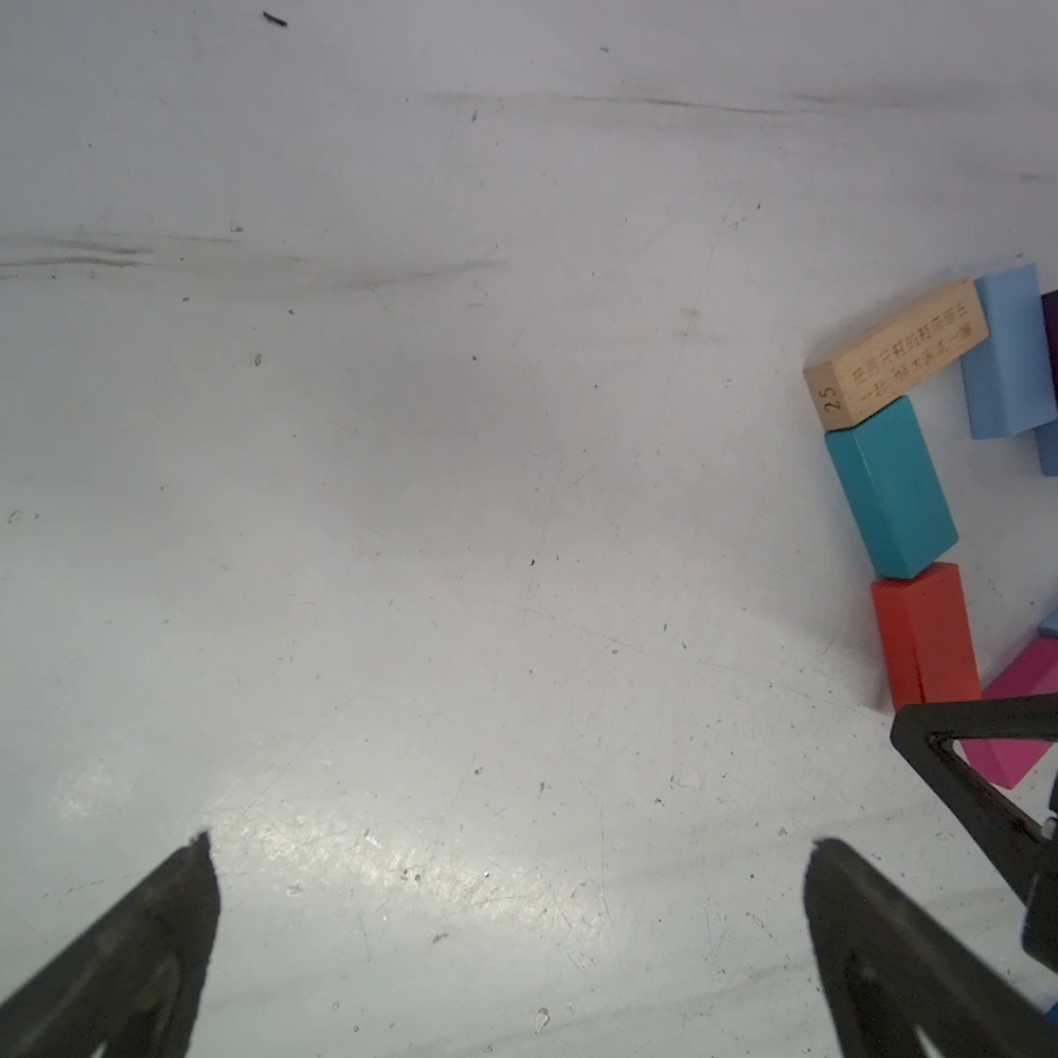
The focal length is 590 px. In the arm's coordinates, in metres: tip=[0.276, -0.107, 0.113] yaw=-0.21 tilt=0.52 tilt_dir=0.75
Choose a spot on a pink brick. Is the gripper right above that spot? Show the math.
Pink brick: at (1051, 670)
Spot straight below the gripper: (388, 683)
Offset right in the image ≈ 0.270 m
Offset up in the image ≈ -0.014 m (as if seen from straight overhead; perspective puts the point's pixel above the landing spot)
Image right, in the arm's axes = (cos(yaw), sin(yaw)) = (cos(-0.21), sin(-0.21)) = (0.978, -0.208)
Image up, in the arm's axes = (-sin(yaw), cos(yaw)) = (0.208, 0.978)
Move = offset right * image right + offset up * image up = 0.270 * (0.978, -0.208) + (-0.014) * (0.208, 0.978) = (0.261, -0.070) m
Target = tip + move = (0.276, -0.107) + (0.261, -0.070) = (0.537, -0.177) m
Distance to move = sqrt(0.261^2 + (-0.070)^2) = 0.270 m
Lined up (within 0.02 m)? 0.270 >= 0.02, so no
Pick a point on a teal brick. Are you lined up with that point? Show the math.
Teal brick: at (881, 453)
Spot straight below the gripper: (388, 683)
Offset right in the image ≈ 0.179 m
Offset up in the image ≈ 0.069 m
Image right, in the arm's axes = (cos(yaw), sin(yaw)) = (cos(-0.21), sin(-0.21)) = (0.978, -0.208)
Image up, in the arm's axes = (-sin(yaw), cos(yaw)) = (0.208, 0.978)
Move = offset right * image right + offset up * image up = 0.179 * (0.978, -0.208) + 0.069 * (0.208, 0.978) = (0.189, 0.030) m
Target = tip + move = (0.276, -0.107) + (0.189, 0.030) = (0.465, -0.077) m
Distance to move = sqrt(0.189^2 + 0.030^2) = 0.191 m
Lined up (within 0.02 m)? 0.191 >= 0.02, so no
